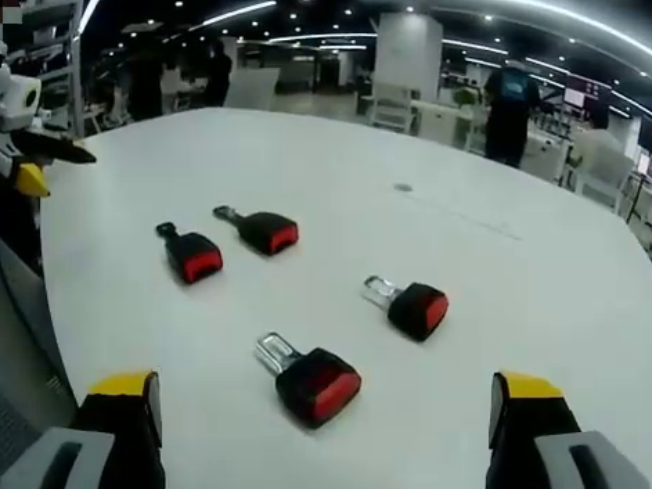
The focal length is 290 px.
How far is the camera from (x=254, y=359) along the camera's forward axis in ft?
0.79

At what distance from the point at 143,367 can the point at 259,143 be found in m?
0.82

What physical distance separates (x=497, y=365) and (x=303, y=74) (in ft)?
20.89

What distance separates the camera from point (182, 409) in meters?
0.19

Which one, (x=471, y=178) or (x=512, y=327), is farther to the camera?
(x=471, y=178)

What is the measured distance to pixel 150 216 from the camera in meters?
0.45

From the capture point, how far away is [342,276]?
0.36 metres

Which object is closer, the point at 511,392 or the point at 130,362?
the point at 511,392

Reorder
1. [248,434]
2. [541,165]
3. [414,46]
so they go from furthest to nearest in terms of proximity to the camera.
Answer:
[414,46], [541,165], [248,434]

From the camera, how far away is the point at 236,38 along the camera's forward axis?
16.295 ft

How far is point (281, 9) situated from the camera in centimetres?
458.7

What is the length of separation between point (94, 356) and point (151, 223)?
0.28 m

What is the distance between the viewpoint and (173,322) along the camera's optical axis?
0.27m

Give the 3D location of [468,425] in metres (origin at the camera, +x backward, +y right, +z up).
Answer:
(-0.192, 0.123, -0.152)

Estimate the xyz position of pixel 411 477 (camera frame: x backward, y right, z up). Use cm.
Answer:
(-15.6, 6.5, -16.8)

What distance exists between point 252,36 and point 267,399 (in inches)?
272.72

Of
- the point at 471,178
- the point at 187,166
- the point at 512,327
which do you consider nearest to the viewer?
the point at 512,327

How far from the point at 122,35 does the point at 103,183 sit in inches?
259.27

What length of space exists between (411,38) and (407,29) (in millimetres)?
185

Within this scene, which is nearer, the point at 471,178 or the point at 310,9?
the point at 471,178

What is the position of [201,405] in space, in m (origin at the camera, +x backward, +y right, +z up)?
(-0.194, -0.099, -0.129)

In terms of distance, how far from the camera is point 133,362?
0.21 metres

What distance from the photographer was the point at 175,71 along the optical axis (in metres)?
4.39
